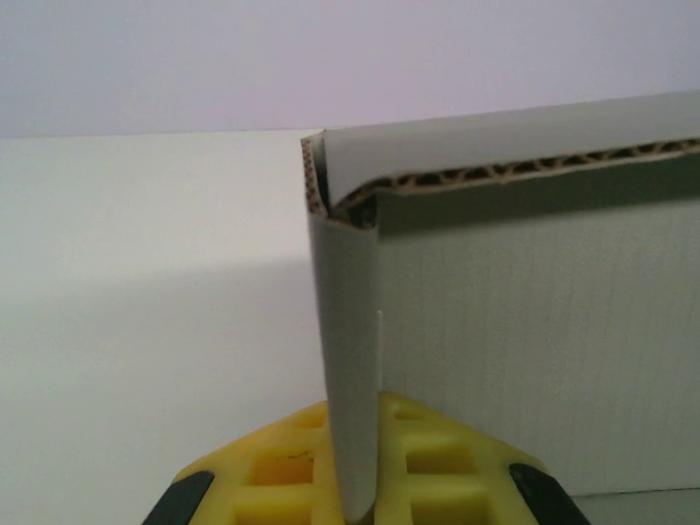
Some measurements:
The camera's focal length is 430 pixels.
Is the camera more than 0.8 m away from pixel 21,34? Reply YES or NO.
NO.

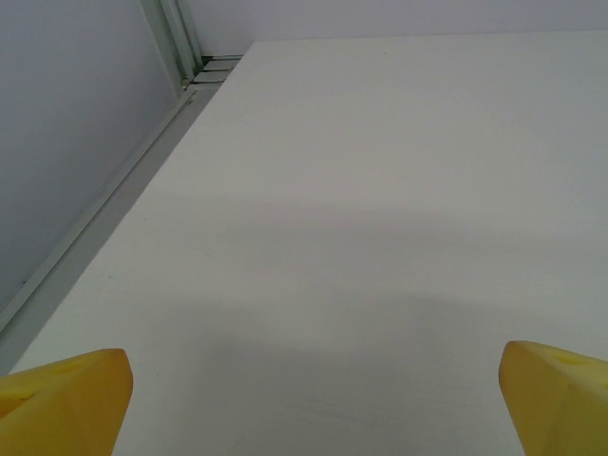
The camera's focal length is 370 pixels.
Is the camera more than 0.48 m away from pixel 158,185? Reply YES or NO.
NO.

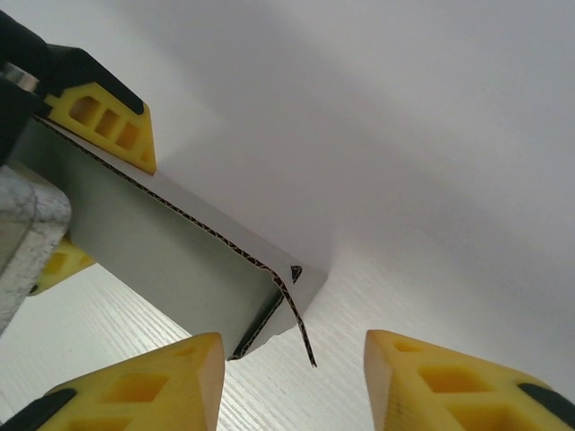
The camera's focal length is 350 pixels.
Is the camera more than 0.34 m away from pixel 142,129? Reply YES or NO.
NO.

